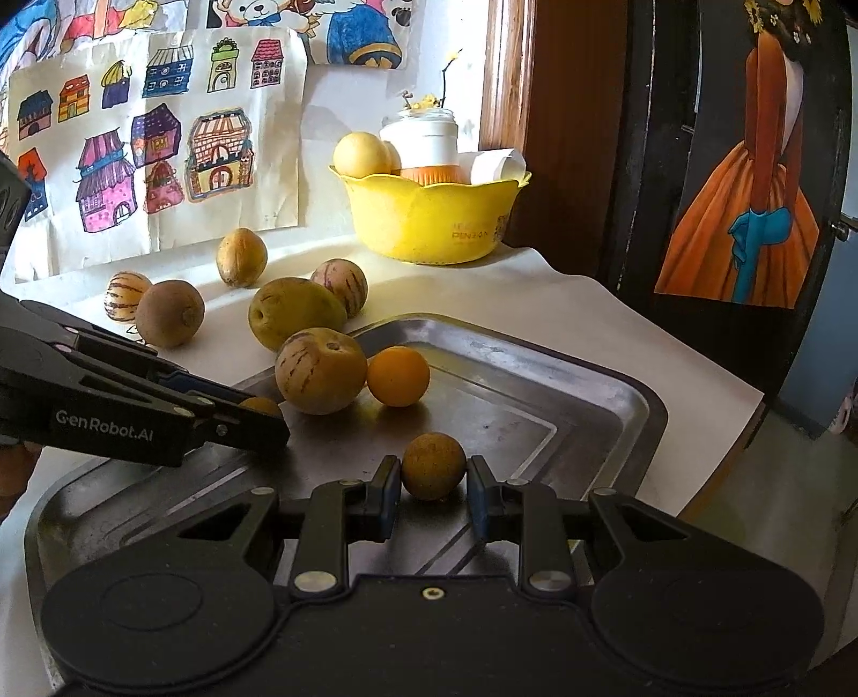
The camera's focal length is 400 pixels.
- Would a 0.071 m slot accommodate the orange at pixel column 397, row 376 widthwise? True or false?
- True.
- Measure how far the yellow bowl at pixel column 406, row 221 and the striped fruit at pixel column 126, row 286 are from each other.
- 0.264 m.
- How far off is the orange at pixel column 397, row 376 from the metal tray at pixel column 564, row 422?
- 0.089 m.
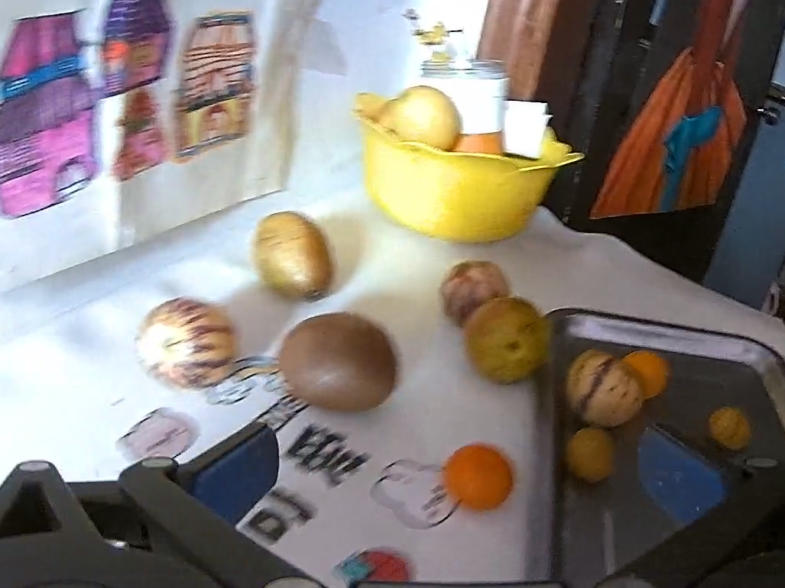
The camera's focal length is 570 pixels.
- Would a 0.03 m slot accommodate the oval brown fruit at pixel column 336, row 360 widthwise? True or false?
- False.
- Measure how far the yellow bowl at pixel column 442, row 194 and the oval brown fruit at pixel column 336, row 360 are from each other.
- 0.225 m.
